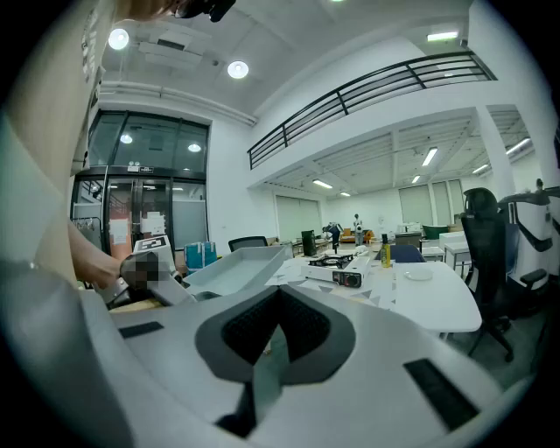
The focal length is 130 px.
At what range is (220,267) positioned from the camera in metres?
0.345

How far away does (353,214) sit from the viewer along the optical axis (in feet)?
17.975

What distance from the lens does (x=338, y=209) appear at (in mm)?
5921

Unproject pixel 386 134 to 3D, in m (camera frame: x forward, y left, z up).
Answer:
(1.824, -1.991, 1.643)

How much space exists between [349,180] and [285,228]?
114.54 inches

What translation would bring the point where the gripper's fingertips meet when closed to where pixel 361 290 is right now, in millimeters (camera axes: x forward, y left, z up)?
(355, -344, -235)

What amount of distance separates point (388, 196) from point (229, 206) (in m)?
5.984

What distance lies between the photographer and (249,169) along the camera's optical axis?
12.840 feet

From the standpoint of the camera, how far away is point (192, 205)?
9.985 ft

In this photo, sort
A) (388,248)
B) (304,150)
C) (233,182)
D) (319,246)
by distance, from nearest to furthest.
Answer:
(388,248)
(304,150)
(233,182)
(319,246)

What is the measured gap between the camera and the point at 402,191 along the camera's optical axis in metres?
4.163

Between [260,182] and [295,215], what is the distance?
2175mm

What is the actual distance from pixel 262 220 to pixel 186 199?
88.07 inches

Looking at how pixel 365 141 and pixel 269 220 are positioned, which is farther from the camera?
pixel 269 220

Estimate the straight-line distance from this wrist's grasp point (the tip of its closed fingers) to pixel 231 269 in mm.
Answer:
313

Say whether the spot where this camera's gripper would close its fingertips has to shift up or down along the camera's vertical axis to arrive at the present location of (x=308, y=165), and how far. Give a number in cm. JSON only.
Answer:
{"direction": "up", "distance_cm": 139.2}

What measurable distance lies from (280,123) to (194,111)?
2537mm

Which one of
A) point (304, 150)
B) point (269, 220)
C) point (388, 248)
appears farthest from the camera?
point (269, 220)

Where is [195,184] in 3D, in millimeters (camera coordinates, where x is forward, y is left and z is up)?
(3122, 2272, 999)

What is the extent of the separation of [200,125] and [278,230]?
421.1cm

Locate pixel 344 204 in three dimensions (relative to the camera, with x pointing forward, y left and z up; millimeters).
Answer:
(5745, -2946, 794)

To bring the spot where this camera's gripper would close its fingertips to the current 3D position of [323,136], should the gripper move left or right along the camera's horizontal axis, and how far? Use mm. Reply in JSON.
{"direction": "right", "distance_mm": 765}

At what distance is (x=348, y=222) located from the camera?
5574 millimetres

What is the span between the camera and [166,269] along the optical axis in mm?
189

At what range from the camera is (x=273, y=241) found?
4.242 m

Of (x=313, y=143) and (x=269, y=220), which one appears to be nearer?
(x=313, y=143)

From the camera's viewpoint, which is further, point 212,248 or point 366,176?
point 366,176
